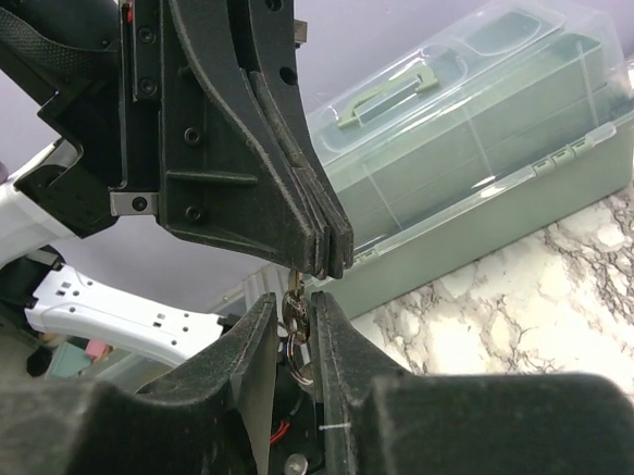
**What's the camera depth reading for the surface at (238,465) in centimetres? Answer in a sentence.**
The distance between the lens and the surface at (238,465) is 8cm.

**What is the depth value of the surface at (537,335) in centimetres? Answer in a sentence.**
The depth of the surface at (537,335) is 44cm.

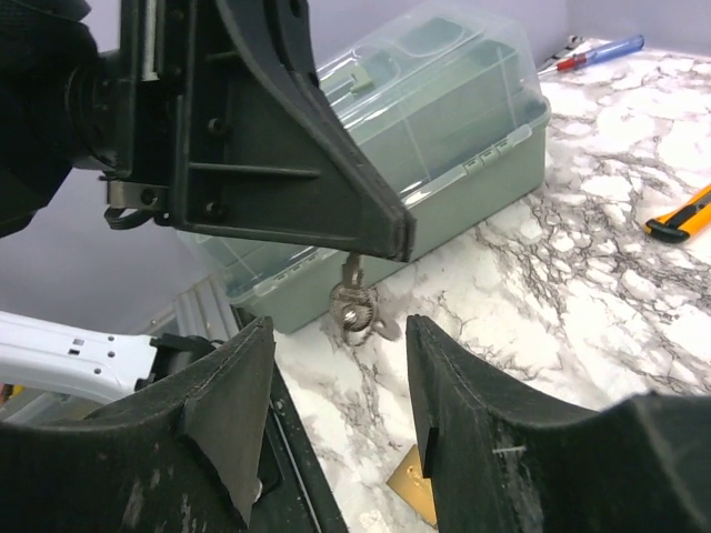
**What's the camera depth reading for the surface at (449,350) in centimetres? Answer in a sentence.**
The distance between the lens and the surface at (449,350) is 11cm.

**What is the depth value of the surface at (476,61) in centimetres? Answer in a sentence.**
The depth of the surface at (476,61) is 43cm.

